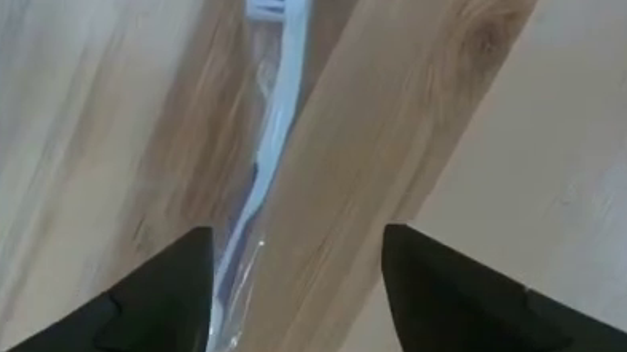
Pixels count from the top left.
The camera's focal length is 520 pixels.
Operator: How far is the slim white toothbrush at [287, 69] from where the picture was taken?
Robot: 13 centimetres
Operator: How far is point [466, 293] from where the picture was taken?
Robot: 8 centimetres
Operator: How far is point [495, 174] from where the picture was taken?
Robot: 15 centimetres
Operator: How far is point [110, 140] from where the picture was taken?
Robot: 14 centimetres
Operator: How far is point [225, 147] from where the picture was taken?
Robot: 14 centimetres
